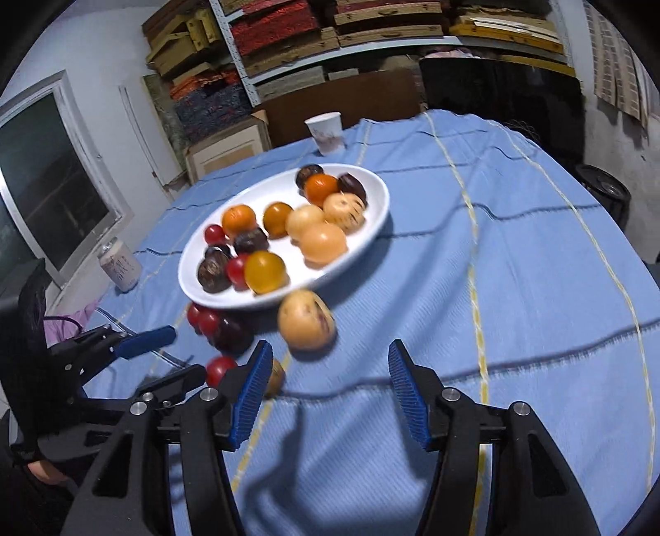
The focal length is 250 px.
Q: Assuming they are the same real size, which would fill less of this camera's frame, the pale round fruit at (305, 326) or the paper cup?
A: the paper cup
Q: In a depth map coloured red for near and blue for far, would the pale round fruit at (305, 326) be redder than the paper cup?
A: yes
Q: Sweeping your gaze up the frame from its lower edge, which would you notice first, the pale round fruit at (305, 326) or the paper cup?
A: the pale round fruit
